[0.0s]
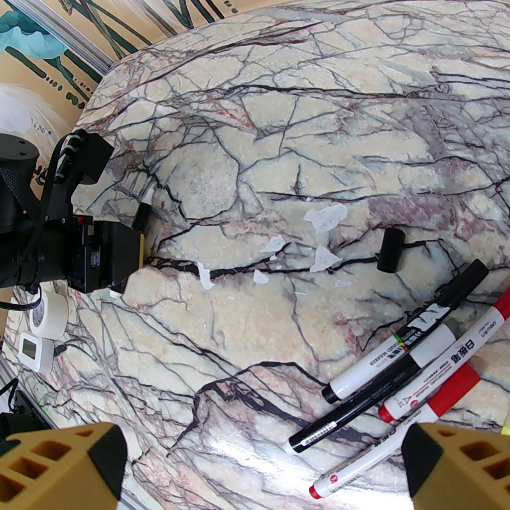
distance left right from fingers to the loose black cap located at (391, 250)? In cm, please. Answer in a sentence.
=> My estimate is 8.6 cm to the right.
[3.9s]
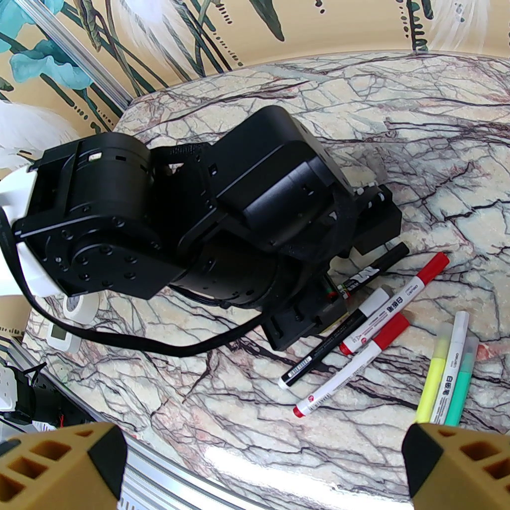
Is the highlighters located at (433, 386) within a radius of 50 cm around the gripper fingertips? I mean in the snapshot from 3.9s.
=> Yes.
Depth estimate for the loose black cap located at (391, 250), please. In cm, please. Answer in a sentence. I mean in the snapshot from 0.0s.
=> It's 23.0 cm away.
